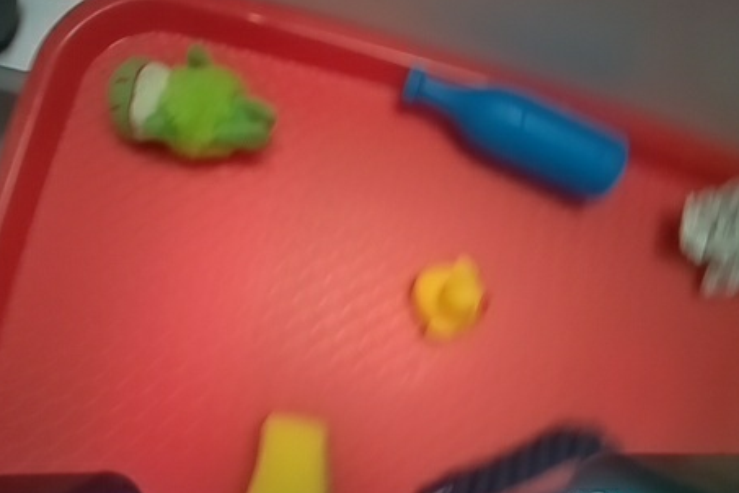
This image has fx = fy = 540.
How far should the jaws open to grab the blue bottle at (517, 133)? Use mm. No need to be exact. -> Approx. 33 millimeters.
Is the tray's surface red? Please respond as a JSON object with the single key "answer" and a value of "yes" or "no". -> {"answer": "yes"}
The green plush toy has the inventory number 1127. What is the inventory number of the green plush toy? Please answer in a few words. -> Inventory number 1127
Set the gripper width for the rubber duck at (449, 296): how wide is it? Use mm. No need to be exact. -> Approx. 32 millimeters.
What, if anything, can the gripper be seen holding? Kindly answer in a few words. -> Nothing that can be seen.
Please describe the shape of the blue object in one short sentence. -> It is shaped like a bottle, with a cylindrical body that tapers to a narrow neck.
